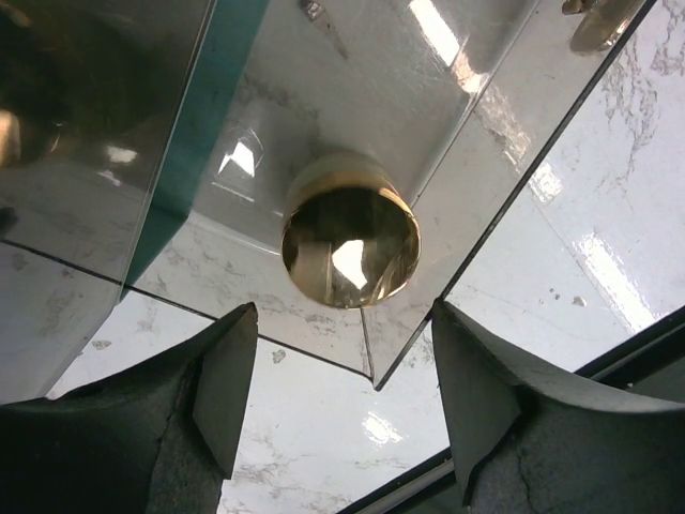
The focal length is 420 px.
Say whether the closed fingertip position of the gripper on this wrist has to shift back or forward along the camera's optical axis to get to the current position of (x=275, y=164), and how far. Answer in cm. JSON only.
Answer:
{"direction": "forward", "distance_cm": 5.4}

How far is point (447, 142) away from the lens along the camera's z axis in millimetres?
202

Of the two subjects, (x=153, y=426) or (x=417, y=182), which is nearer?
(x=153, y=426)

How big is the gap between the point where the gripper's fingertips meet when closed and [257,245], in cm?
9.0

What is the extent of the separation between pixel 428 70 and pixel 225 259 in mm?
138

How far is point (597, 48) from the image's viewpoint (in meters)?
0.186

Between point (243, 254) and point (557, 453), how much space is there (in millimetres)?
187

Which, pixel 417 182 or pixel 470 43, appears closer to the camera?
pixel 470 43

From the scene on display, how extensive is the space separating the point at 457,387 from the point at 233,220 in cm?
14.4

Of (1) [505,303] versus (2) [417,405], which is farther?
(2) [417,405]

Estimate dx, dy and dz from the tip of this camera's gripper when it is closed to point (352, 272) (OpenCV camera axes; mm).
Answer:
(3, -13, 12)

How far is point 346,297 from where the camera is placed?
6.46 inches

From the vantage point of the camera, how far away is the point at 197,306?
23.7 centimetres

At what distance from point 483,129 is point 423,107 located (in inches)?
1.23

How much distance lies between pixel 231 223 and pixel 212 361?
0.416 feet

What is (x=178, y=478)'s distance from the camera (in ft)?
0.264

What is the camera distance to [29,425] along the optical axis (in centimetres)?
4.5

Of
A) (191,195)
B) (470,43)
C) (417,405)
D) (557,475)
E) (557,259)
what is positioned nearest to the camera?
(557,475)

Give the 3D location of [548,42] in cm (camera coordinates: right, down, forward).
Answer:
(8.8, -9.6, 18.4)

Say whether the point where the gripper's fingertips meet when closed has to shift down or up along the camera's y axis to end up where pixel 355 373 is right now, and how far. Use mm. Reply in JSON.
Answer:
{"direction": "down", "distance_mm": 53}

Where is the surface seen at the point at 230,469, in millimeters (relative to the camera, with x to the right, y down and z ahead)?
(-33, 58, 116)

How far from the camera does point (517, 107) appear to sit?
195 mm

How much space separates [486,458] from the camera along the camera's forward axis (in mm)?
92

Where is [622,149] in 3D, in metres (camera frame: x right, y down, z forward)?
(0.136, -0.054, 0.206)

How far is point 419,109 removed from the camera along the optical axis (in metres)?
0.194

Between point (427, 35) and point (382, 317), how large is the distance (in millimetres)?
147

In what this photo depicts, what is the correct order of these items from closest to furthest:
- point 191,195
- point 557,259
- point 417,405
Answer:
point 191,195
point 557,259
point 417,405
